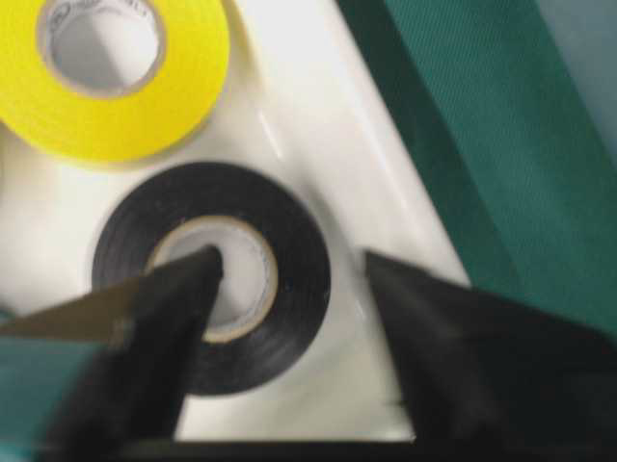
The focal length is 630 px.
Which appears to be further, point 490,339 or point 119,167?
point 119,167

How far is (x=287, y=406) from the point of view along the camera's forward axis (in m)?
0.208

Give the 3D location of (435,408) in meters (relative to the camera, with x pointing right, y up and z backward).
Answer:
(0.024, -0.032, -0.117)

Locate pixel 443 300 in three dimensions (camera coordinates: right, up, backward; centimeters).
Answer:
(2.4, -1.0, -10.7)

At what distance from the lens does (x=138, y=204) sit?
7.43 inches

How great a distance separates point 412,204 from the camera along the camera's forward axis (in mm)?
188

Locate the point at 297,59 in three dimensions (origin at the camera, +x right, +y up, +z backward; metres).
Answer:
(-0.002, 0.056, -0.194)

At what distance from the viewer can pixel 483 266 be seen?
227 millimetres

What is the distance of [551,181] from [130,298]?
180mm

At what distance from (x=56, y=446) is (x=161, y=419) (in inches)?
1.59

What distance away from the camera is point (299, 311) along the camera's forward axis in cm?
19.3

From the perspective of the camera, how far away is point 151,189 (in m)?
0.189

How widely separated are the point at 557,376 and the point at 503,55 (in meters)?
0.183

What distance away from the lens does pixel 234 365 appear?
0.188m

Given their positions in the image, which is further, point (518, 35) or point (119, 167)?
point (518, 35)

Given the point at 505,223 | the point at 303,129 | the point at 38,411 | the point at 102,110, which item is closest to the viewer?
the point at 38,411

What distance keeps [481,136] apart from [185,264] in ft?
0.463

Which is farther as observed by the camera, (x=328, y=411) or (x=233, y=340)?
(x=328, y=411)

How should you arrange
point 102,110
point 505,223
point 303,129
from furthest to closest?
point 505,223 > point 303,129 > point 102,110

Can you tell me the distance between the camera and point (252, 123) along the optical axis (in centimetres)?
21.1

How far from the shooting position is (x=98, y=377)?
83 mm

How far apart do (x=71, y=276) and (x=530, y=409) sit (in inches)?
6.08

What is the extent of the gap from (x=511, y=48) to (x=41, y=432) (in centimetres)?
21.6
